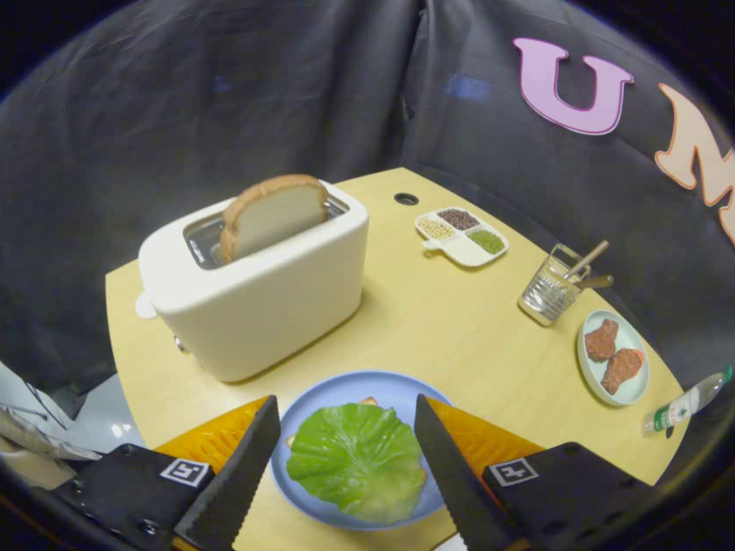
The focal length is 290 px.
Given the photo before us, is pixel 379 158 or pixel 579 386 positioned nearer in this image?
pixel 579 386

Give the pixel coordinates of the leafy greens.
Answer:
[358, 461]

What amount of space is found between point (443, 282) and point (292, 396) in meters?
0.291

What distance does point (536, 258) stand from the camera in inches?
20.34

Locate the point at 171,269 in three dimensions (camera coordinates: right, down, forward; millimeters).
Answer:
(-153, -8, 186)

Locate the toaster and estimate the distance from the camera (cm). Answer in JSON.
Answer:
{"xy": [255, 296], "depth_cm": 21.1}

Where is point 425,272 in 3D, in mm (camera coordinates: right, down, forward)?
(92, -7, 450)

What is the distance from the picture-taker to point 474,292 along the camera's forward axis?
0.428 metres

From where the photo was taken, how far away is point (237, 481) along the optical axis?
0.205ft

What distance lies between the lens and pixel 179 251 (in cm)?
20.0

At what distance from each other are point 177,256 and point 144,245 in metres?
0.051

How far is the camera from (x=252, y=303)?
21.3cm

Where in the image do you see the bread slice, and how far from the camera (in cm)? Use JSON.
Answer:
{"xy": [273, 216], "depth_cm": 20.1}

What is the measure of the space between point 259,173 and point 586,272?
0.765 m

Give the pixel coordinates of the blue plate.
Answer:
[316,404]

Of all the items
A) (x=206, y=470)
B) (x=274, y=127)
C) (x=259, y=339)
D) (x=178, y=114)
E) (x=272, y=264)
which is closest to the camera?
(x=206, y=470)

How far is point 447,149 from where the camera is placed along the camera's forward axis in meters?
0.744

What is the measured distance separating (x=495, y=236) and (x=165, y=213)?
765 millimetres

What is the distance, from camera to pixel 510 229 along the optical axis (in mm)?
586

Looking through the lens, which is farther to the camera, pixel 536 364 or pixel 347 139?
pixel 347 139

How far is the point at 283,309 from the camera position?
24.6 cm
